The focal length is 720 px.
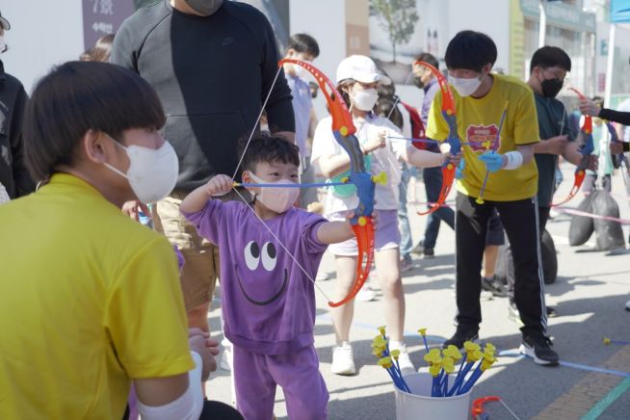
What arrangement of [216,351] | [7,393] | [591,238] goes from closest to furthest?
[7,393], [216,351], [591,238]

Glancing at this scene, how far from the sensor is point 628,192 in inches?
280

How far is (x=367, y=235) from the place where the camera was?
2.38m

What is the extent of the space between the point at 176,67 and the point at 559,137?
2741 mm

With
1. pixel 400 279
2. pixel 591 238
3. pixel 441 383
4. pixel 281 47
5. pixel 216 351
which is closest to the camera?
pixel 216 351

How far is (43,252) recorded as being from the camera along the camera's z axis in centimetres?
139

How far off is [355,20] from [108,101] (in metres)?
13.1

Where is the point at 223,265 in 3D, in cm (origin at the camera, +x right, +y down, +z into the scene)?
(-35, 21, 277)

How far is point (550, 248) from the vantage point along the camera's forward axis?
19.8ft

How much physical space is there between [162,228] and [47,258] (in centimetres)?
175

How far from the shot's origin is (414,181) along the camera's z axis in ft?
29.3

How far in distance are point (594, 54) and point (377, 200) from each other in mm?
24642

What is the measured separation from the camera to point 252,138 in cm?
281

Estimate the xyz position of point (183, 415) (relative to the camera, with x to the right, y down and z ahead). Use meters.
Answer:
(-0.28, 0.44, 1.53)

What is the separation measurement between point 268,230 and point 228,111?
58cm

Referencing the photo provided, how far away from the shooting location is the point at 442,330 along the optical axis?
4828 mm

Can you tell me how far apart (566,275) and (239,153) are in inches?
177

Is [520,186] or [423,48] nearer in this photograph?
[520,186]

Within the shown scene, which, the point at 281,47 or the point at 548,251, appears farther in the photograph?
the point at 281,47

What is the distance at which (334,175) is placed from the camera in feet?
12.3

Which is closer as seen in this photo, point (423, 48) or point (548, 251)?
point (548, 251)

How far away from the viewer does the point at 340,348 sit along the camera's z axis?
395 cm

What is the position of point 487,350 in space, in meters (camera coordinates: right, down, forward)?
(0.66, 0.53, 2.75)
